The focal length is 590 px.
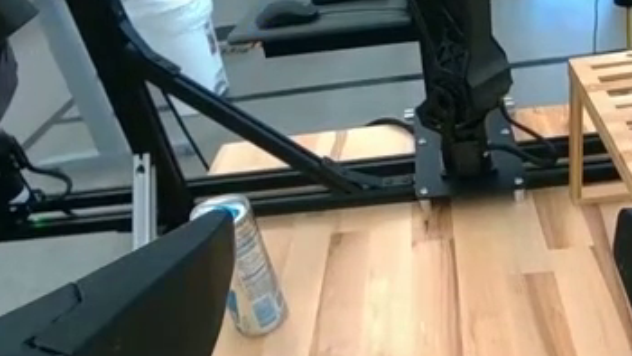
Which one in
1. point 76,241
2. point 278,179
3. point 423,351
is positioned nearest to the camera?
point 423,351

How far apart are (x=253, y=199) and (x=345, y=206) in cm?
11.9

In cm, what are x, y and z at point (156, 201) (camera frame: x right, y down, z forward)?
(-18.3, 2.6, 70.5)

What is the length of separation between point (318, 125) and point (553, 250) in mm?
2028

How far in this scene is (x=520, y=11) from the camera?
127.54 inches

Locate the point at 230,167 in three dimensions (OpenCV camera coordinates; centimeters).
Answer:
(-11.5, -1.7, 82.1)

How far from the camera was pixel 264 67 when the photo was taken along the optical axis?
3.215 meters

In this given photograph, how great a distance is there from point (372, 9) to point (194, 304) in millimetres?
1035

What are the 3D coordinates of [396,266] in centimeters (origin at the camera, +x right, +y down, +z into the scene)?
(8.4, 9.0, 60.6)

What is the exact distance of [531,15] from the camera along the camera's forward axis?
125.26 inches

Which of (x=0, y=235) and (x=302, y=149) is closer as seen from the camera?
(x=302, y=149)

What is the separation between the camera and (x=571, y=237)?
57.6cm

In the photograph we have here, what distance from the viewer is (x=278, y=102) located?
112.16 inches

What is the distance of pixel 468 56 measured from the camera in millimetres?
565

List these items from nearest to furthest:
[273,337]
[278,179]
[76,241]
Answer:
1. [273,337]
2. [278,179]
3. [76,241]

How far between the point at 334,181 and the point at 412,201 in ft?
0.309

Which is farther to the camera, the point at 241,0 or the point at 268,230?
the point at 241,0

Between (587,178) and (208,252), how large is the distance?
2.056ft

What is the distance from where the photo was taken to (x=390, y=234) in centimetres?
64.7

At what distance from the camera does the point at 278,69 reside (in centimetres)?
315.6

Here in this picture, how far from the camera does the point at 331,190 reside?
712 mm

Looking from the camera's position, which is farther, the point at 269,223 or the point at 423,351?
the point at 269,223

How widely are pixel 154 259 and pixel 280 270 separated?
0.565 m
